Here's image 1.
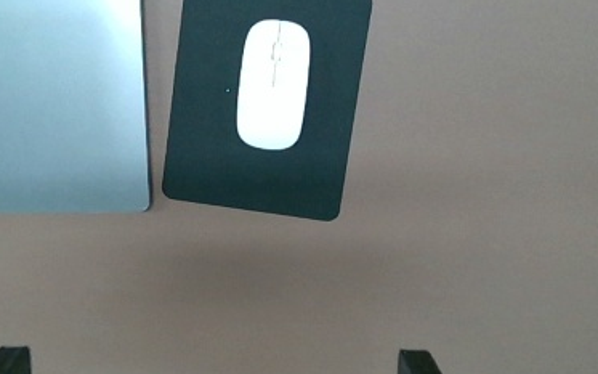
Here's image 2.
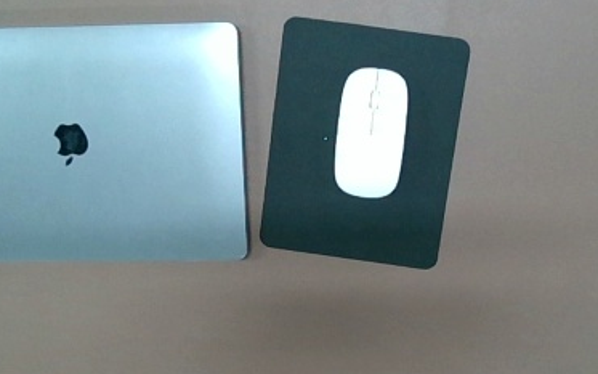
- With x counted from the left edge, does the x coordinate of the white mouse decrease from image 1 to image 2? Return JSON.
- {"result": "no"}
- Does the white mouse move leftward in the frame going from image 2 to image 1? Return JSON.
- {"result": "yes"}
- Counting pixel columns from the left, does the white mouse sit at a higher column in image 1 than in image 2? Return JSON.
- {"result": "no"}
